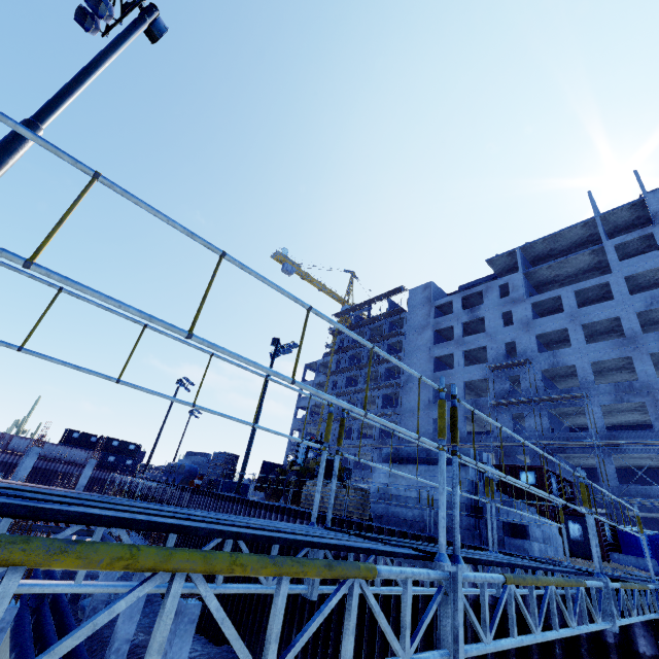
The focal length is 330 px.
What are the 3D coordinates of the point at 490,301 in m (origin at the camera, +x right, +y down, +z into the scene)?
(19.76, -3.47, 40.41)

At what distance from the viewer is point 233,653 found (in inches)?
550

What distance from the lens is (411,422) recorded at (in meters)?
41.1

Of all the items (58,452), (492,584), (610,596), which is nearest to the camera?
(610,596)

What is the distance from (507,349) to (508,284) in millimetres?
8300

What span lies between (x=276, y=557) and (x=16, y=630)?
67.6ft

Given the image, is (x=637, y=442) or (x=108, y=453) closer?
(x=637, y=442)

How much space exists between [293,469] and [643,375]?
28.9 m

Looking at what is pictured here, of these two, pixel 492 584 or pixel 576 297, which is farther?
pixel 576 297

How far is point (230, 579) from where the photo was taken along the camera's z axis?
16.5m

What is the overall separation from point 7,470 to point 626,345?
248 feet

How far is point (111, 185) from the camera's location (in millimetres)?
1469

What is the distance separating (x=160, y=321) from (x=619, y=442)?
3363cm

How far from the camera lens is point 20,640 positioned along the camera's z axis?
41.7 feet

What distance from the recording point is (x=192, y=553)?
1.30 metres

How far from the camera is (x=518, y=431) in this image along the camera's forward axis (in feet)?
119

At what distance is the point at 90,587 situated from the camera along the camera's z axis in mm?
2137

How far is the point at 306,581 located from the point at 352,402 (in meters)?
51.9

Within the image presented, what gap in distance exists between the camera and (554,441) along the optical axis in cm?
2786

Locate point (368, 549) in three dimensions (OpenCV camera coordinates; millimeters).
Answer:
(236, 1346, 2018)

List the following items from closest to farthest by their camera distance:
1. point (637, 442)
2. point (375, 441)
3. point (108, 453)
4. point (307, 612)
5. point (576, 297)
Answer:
1. point (307, 612)
2. point (637, 442)
3. point (576, 297)
4. point (375, 441)
5. point (108, 453)

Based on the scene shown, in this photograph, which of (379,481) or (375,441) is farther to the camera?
(375,441)

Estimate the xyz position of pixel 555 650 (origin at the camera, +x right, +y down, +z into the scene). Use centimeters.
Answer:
(507, 719, 739)
